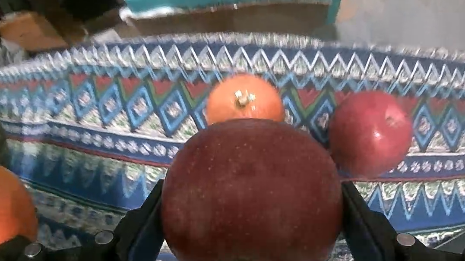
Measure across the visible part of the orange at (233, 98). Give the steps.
Real span ≈ 5.7 cm
Edges: (207, 100), (280, 96)
Apparent span = √((280 − 207)² + (100 − 96)²) = 73 px
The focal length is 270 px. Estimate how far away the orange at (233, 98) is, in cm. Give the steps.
Distance from the camera = focal length × real span ÷ apparent span = 270 × 5.7 ÷ 73 = 21.1 cm
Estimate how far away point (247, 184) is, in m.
0.078
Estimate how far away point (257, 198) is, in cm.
7.7
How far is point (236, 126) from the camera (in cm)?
9.6
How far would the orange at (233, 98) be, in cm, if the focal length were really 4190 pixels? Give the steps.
Distance from the camera = focal length × real span ÷ apparent span = 4190 × 5.7 ÷ 73 = 327.2 cm
